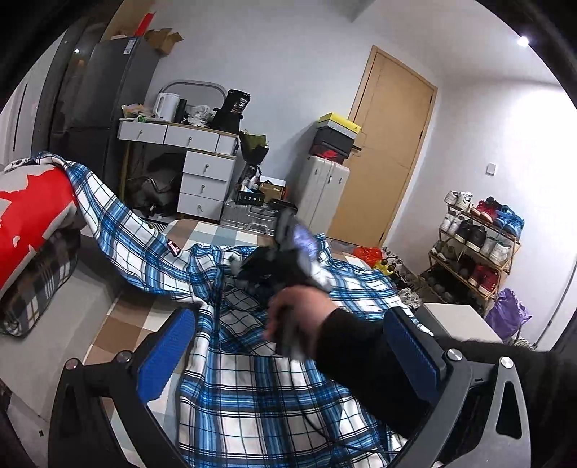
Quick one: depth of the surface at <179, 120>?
about 1.145 meters
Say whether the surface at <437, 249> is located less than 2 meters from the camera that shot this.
yes
